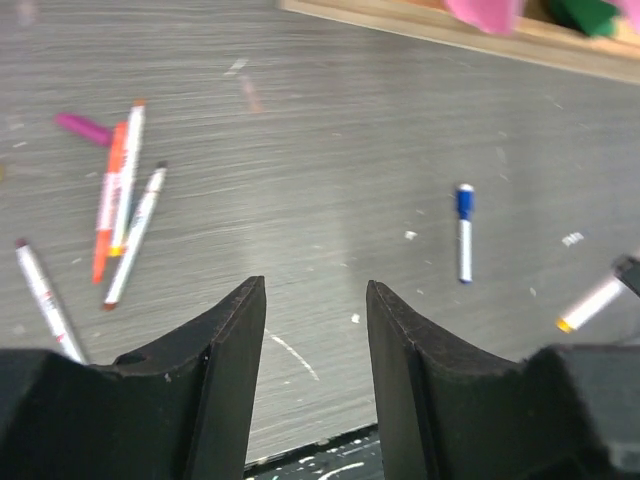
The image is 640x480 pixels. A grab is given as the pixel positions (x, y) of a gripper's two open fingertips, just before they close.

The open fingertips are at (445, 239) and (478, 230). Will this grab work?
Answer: Yes

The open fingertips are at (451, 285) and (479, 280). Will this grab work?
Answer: No

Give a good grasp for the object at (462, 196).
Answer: [[451, 234], [472, 233]]

